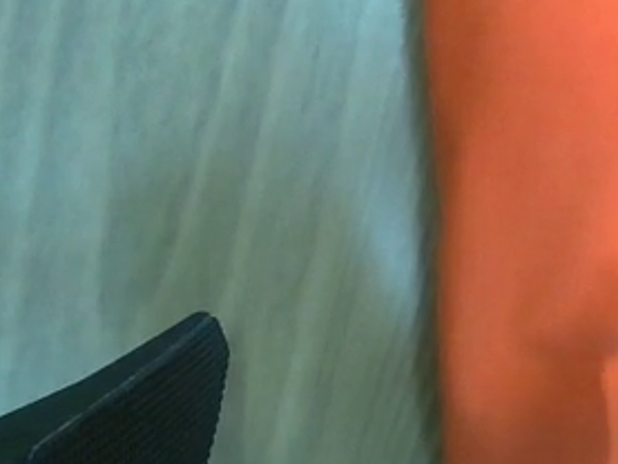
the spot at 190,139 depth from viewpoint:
16.5 centimeters
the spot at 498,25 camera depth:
16.4 centimeters
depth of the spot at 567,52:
16.6 centimeters
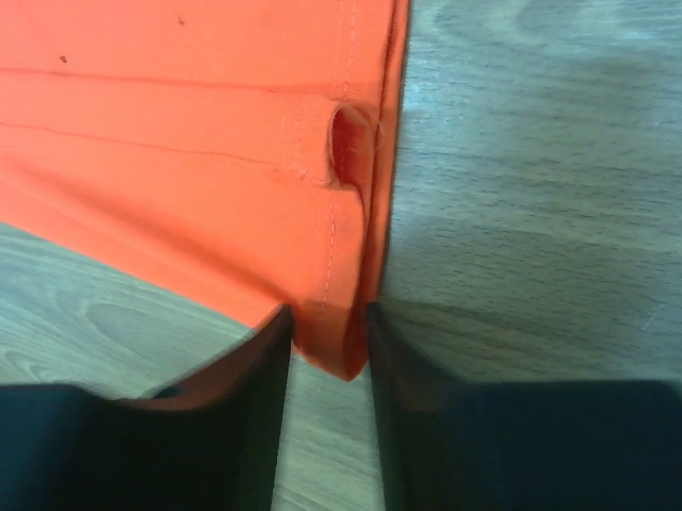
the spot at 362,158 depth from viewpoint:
13.4 centimeters
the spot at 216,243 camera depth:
17.4 centimeters
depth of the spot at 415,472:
5.7 centimeters
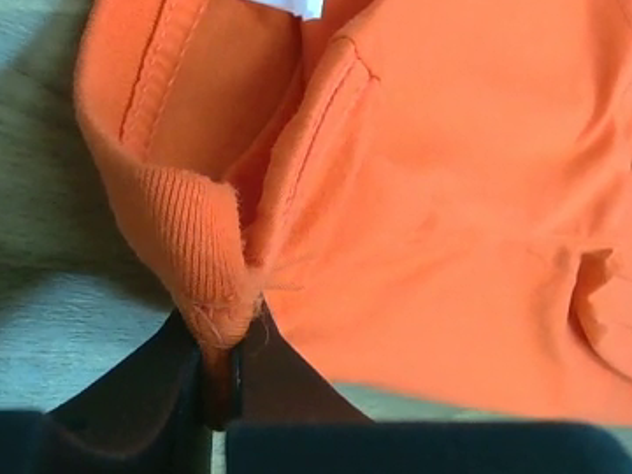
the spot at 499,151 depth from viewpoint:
26.2 centimeters
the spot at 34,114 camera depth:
13.5 centimeters
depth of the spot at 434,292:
25.3 centimeters
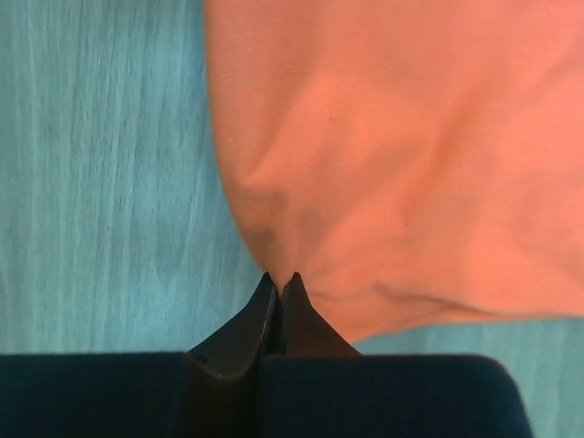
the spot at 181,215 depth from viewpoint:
18.6 centimeters
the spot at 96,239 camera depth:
18.5 centimeters
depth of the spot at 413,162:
17.6 centimeters
